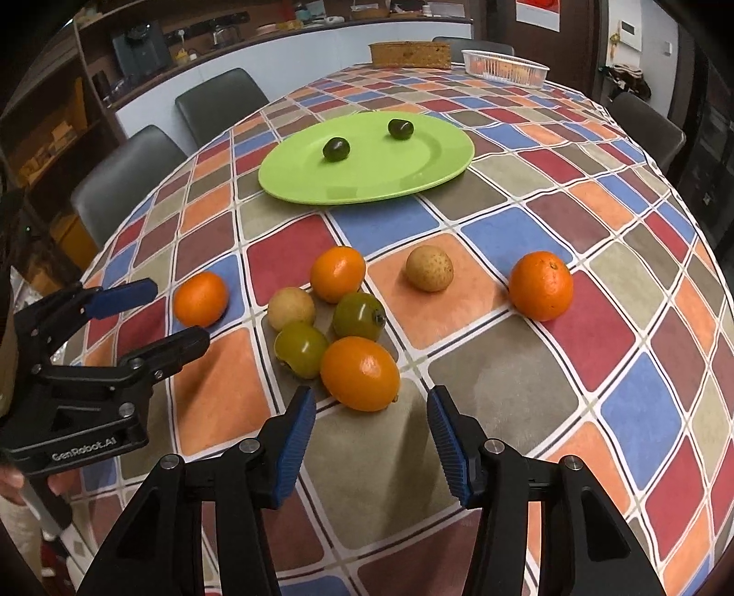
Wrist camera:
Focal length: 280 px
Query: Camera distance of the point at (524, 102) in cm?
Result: 38.5 cm
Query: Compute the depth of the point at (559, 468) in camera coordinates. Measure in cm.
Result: 6.4 cm
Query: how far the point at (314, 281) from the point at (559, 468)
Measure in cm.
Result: 14.6 cm
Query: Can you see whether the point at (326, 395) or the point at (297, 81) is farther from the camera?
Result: the point at (297, 81)
